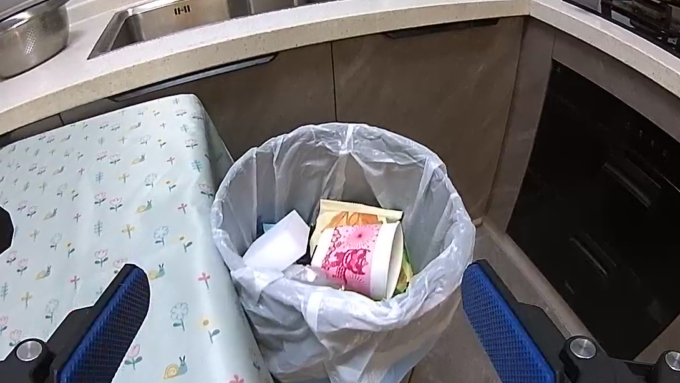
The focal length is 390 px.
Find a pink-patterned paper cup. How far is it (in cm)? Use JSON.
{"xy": [364, 257], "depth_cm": 37.1}
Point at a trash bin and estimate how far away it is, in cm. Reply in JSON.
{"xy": [322, 339], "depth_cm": 27.3}
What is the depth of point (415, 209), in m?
0.434
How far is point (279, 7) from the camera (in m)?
1.026
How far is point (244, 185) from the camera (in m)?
0.421
